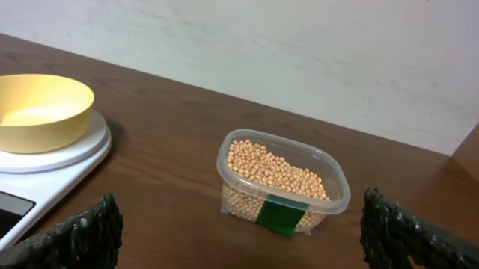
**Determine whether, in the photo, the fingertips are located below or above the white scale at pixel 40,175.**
Below.

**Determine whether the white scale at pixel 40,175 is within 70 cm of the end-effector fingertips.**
Yep.

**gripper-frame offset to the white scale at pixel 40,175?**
Left: 21.2 cm, down: 7.8 cm, forward: 14.3 cm.

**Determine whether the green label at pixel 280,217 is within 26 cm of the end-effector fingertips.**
Yep.

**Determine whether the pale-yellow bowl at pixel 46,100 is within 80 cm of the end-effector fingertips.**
Yep.

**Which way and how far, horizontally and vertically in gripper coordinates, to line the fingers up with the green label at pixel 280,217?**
Right: 4.8 cm, down: 13.2 cm.

